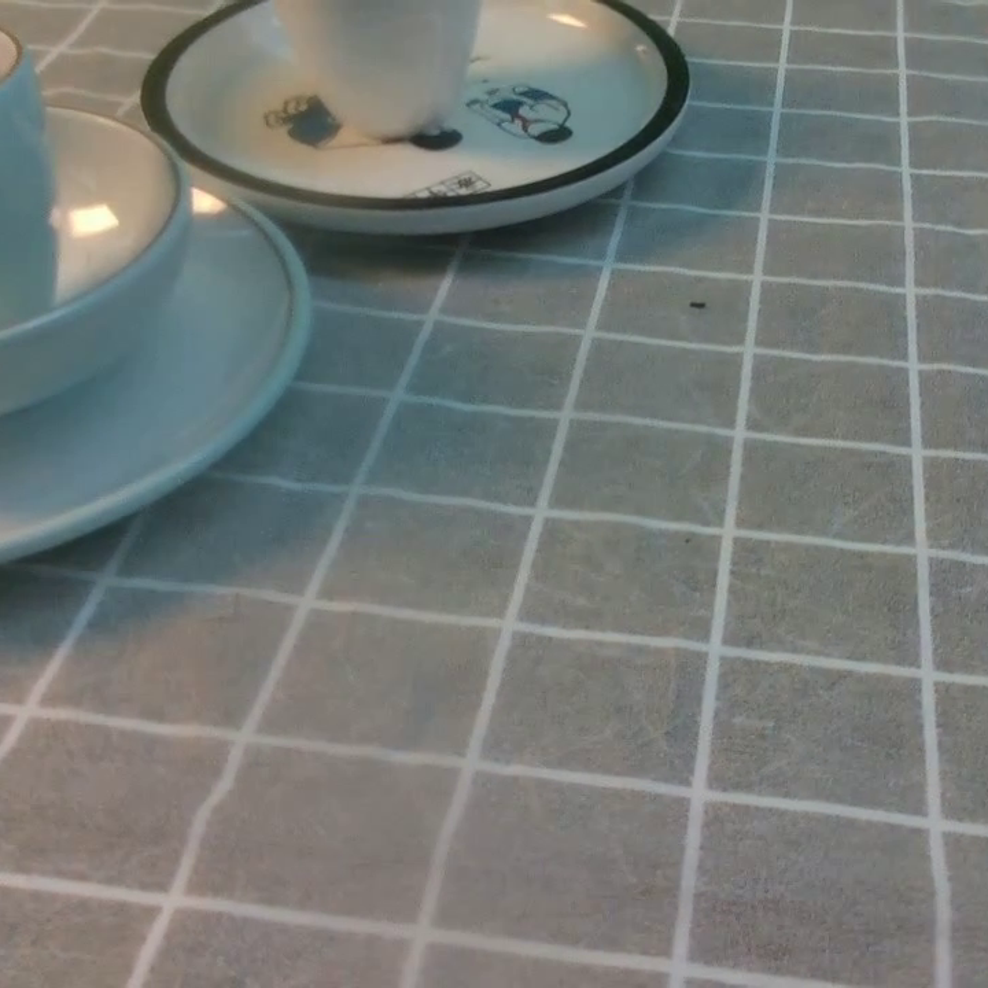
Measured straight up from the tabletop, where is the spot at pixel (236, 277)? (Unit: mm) approximately 17mm
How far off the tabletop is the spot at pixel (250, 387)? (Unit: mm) approximately 17mm
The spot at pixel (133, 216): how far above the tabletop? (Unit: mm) approximately 42mm
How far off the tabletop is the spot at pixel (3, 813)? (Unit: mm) approximately 0mm
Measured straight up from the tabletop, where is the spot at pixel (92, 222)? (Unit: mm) approximately 35mm
